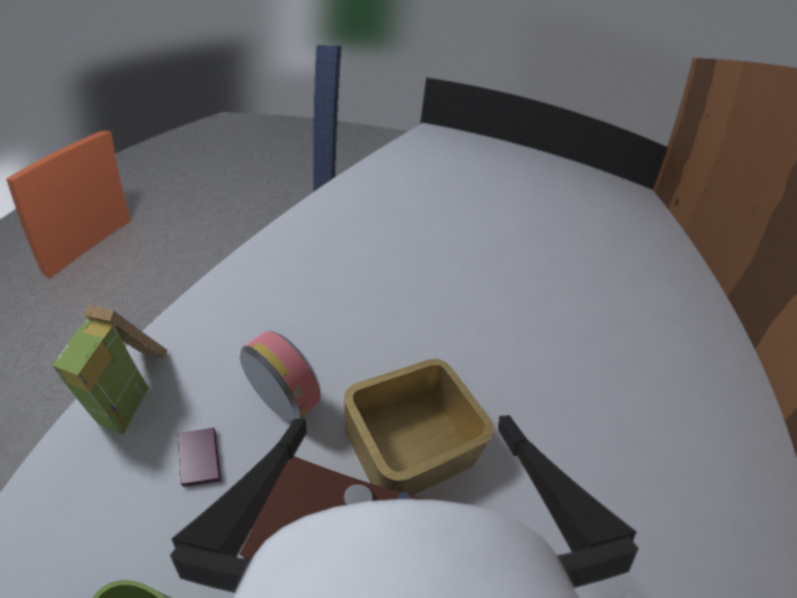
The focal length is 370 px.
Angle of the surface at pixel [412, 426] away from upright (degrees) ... 90°
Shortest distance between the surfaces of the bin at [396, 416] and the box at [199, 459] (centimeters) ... 13 cm
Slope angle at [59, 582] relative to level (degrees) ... 0°
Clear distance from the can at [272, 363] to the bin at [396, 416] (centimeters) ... 2 cm
